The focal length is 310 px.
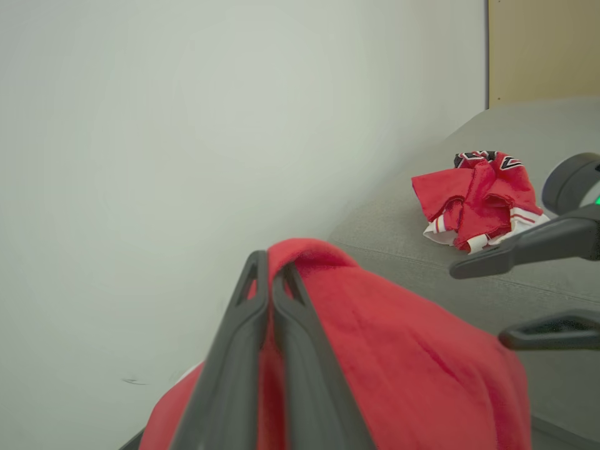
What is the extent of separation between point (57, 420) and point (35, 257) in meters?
0.347

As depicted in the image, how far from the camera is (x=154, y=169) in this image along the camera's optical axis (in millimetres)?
627

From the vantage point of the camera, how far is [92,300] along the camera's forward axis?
0.575m

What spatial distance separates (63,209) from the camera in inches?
20.77

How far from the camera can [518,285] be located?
0.450 m

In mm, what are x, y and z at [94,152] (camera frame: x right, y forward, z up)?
(-395, 551, 140)

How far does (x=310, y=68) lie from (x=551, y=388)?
860 mm

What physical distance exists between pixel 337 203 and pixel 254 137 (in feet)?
1.244

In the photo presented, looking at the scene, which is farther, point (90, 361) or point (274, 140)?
point (274, 140)

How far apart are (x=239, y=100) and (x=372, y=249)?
0.473 meters

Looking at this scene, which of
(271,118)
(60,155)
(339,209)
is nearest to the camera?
(60,155)

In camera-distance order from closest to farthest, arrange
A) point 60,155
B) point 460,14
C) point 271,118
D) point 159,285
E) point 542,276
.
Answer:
point 542,276
point 60,155
point 159,285
point 271,118
point 460,14

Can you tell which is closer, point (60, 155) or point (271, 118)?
point (60, 155)

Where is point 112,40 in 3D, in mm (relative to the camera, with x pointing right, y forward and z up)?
(-352, 545, 350)

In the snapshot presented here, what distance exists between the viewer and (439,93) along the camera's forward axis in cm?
136.1

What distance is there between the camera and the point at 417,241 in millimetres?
581

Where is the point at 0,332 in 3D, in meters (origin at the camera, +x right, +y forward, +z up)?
(-0.539, 0.476, -0.193)

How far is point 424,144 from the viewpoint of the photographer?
133.3cm

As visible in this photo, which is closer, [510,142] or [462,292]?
[462,292]

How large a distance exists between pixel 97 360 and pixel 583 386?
834mm

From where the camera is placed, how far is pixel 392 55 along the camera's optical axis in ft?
3.604

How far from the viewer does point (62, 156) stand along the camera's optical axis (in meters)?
0.517

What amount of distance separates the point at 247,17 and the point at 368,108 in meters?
0.501
